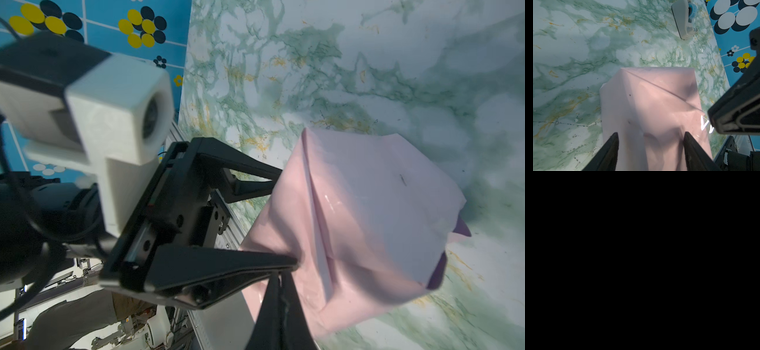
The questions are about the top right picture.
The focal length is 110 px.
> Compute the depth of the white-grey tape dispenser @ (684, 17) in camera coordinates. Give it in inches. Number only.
12.5
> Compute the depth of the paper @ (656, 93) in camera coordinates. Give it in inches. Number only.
3.3
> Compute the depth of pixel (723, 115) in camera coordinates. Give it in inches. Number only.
2.8
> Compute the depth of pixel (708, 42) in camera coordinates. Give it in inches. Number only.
18.5
